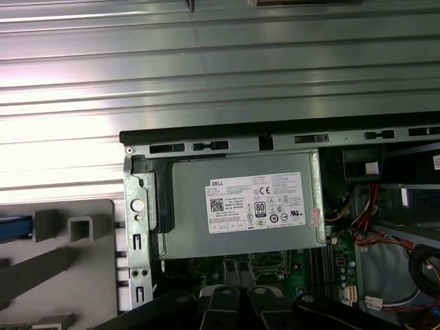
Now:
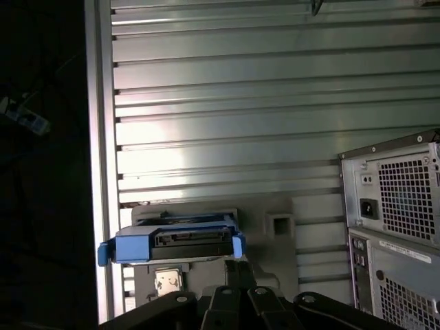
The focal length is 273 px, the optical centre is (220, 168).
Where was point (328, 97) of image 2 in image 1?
[156, 97]
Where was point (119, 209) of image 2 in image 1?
out of view
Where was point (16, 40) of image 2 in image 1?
out of view
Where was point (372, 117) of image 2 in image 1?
[202, 118]
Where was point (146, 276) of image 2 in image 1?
out of view
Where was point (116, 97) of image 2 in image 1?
out of view
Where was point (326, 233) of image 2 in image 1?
hidden
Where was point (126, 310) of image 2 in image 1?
out of view
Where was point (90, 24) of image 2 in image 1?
out of view
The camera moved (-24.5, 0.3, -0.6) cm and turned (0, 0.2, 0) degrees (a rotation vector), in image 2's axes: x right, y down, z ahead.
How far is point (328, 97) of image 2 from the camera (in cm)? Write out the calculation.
Match in image 1: (156, 97)
Lens distortion: small
Corrected for the turn = (156, 97) rotated by (0, -0.2, 0) degrees = (155, 97)
Disparity in x = 155 − 328 = -173 px
Pixels from centre = 155 − 220 = -65 px
Depth = (focal length × move right − pixels from centre × move ahead) ÷ disparity = (273 × (-24.5) − (-65) × (-0.6)) ÷ (-173) = (-6688.5 − 39) ÷ (-173) = -6727.5 ÷ (-173) = 38.9 cm
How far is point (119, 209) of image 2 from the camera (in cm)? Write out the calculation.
Match in image 1: out of view, so can't triangulate
Depth ≈ 37.3 cm
